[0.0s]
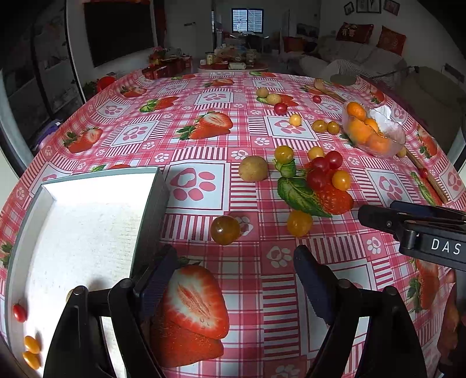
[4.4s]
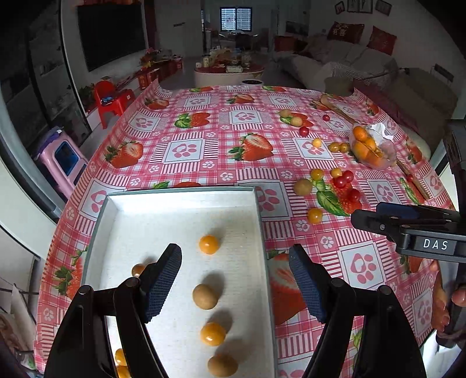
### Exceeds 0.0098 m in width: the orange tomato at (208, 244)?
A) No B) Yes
B

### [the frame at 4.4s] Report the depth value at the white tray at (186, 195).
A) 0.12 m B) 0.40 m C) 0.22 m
C

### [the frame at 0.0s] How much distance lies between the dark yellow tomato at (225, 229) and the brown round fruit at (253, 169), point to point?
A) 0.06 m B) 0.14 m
A

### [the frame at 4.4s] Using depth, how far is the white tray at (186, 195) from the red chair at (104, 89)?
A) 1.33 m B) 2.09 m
B

